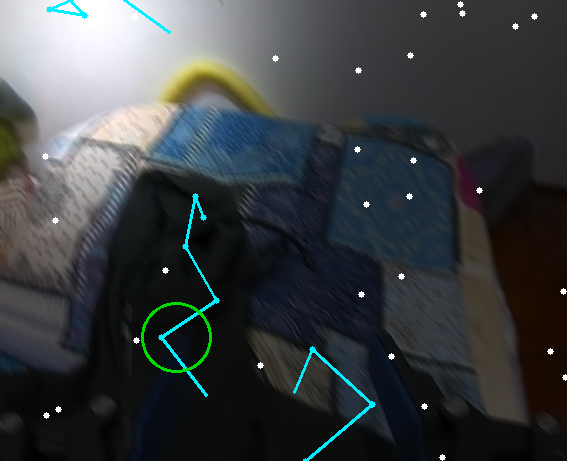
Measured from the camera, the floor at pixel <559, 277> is 100.2 cm away.
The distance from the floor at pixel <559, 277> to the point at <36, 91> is 232.5 cm.
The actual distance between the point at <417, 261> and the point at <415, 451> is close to 40.0 cm.
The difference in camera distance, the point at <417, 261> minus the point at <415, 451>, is 37.0 cm.
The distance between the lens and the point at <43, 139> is 125.9 cm.
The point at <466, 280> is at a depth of 42.3 cm.
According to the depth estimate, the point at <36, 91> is 109.0 cm from the camera.
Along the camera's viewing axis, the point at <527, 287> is 98.3 cm out.
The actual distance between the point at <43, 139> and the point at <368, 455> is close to 171.6 cm.
